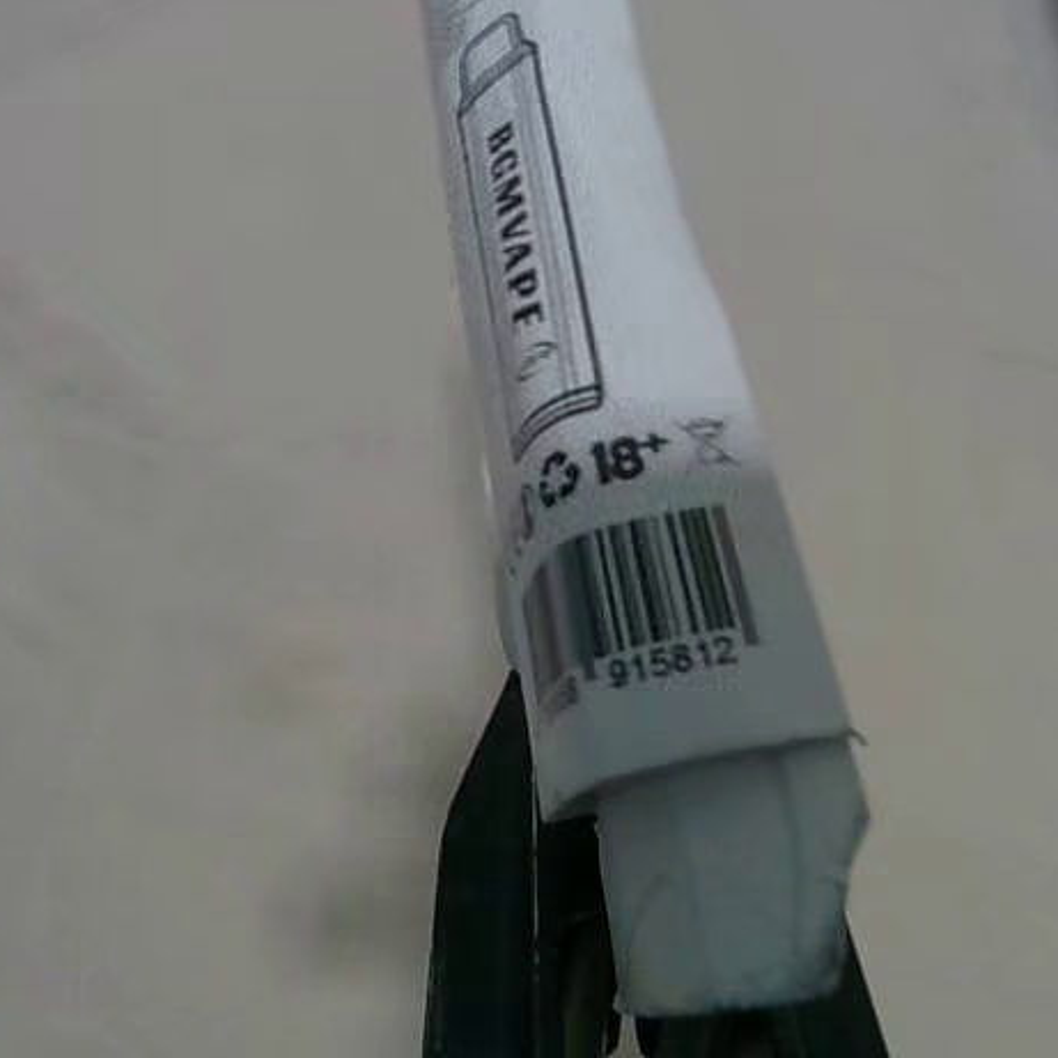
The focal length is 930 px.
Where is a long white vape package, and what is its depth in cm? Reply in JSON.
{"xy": [687, 714], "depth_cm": 6.0}
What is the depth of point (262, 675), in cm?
24.7
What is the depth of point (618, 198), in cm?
8.6
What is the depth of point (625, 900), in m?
0.06
